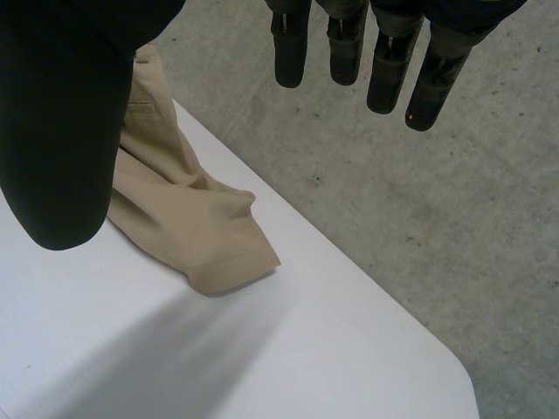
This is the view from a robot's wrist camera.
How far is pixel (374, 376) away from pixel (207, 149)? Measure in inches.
Around 18.6 inches, point to point.
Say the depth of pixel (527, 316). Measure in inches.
Close to 22.6 inches.
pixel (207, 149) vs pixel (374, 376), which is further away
Pixel (207, 149) is further away.
